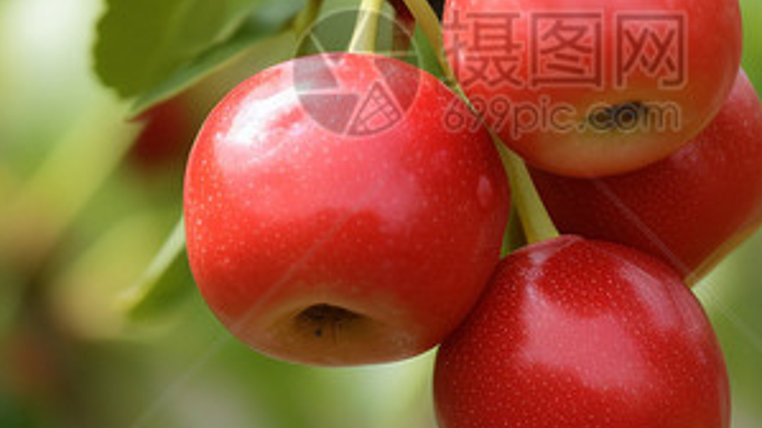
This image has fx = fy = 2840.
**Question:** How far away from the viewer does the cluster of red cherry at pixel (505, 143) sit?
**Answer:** 8.0 inches or so.

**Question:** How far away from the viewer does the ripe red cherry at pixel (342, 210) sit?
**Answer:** 7.6 inches or so.

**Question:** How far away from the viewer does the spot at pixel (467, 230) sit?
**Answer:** 7.8 inches or so.

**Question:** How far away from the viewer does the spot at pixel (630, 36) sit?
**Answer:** 7.4 inches or so.

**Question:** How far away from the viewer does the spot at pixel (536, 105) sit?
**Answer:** 7.7 inches or so.

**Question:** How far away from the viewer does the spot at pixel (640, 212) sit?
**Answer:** 8.3 inches or so.

